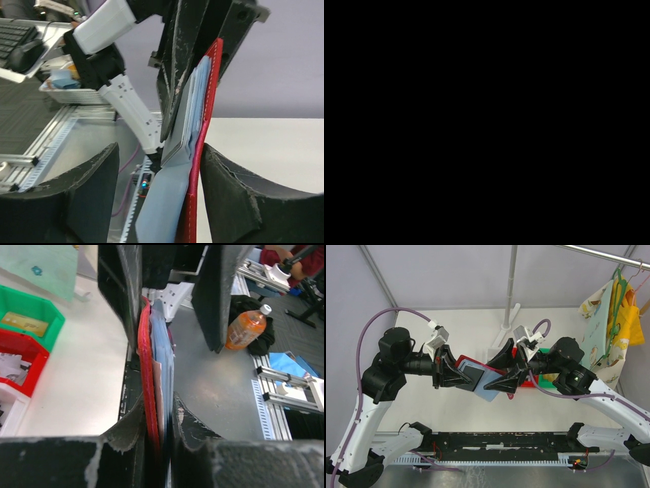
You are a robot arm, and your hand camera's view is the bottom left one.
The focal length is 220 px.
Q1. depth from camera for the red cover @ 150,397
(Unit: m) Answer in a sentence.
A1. Seen from the camera, the red cover @ 150,397 lies at a depth of 0.087 metres.

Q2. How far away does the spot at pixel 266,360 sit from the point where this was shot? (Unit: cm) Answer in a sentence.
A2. The spot at pixel 266,360 is at a depth of 91.4 centimetres.

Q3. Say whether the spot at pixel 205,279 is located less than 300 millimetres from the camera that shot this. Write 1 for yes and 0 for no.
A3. 1

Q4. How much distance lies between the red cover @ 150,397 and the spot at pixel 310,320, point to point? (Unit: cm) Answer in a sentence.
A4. The 3D distance between the red cover @ 150,397 and the spot at pixel 310,320 comes to 413.5 centimetres.

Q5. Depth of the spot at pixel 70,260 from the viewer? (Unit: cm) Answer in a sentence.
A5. The z-distance from the camera to the spot at pixel 70,260 is 51.0 centimetres.

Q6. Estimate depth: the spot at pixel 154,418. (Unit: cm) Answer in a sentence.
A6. In this image, the depth of the spot at pixel 154,418 is roughly 8.9 centimetres.

